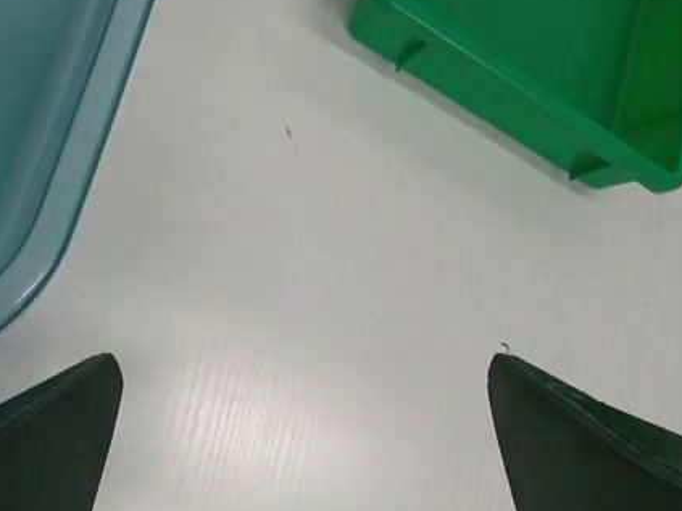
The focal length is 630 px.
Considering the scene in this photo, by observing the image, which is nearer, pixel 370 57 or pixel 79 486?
pixel 79 486

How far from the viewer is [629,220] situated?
0.49 meters

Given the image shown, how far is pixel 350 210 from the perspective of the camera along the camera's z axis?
0.38m

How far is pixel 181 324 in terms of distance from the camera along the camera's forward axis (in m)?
0.33

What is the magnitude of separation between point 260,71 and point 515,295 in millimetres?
217

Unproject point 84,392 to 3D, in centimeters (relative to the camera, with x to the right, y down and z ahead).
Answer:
(-5.2, 2.8, 12.3)

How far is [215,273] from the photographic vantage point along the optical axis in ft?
1.11

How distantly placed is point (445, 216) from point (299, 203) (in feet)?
0.33

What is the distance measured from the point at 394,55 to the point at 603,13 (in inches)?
8.18

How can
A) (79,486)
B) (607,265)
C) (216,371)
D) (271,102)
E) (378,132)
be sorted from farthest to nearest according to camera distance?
(607,265) > (378,132) > (271,102) > (216,371) > (79,486)

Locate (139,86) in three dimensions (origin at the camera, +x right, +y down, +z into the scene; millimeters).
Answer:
(-109, -90, 337)

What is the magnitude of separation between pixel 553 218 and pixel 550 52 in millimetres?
122

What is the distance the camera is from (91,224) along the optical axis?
12.32 inches

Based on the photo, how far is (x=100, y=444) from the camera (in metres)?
0.13

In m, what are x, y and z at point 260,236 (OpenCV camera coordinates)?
(-0.047, -0.010, 0.353)

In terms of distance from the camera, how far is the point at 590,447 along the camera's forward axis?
9.7cm

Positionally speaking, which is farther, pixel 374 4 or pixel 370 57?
pixel 370 57

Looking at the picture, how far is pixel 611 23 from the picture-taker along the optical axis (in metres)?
0.51

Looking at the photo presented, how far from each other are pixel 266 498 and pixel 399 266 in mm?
156

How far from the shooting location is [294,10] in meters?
0.39

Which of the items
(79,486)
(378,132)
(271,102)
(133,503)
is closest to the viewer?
(79,486)

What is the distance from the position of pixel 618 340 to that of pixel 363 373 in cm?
20.9
